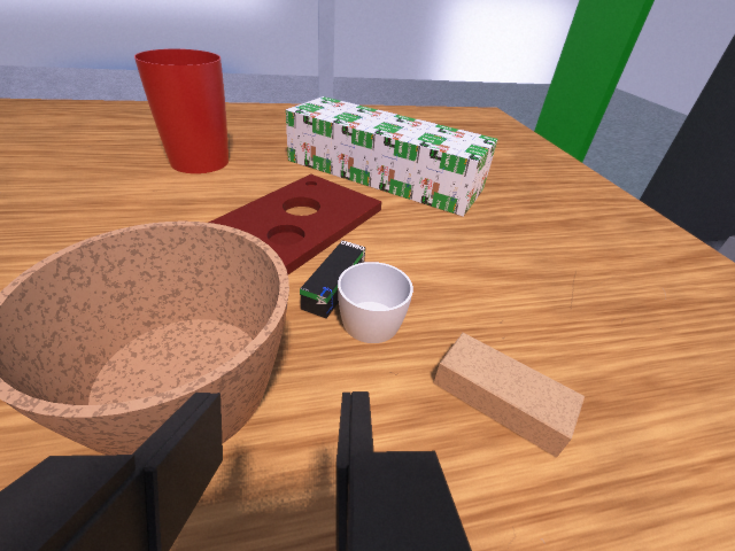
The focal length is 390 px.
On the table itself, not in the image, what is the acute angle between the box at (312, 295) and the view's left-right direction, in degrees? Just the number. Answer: 67
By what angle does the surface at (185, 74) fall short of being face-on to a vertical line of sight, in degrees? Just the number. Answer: 89
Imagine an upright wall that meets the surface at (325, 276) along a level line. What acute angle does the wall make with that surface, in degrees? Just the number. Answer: 90
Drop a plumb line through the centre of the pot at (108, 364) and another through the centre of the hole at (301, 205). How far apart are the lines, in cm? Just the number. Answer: 20.2
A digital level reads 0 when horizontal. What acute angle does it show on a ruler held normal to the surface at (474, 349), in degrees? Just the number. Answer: 90
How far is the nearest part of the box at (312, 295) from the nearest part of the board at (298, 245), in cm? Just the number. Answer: 2.1
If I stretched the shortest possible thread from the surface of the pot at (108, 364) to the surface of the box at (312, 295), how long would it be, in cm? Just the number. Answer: 3.4
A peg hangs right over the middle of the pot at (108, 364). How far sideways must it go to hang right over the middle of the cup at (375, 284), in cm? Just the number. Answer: 12.4
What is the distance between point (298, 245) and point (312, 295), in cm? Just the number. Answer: 7.3
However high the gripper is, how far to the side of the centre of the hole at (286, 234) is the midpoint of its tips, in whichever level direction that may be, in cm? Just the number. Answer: 22.9
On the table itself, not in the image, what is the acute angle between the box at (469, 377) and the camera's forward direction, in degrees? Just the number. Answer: 58
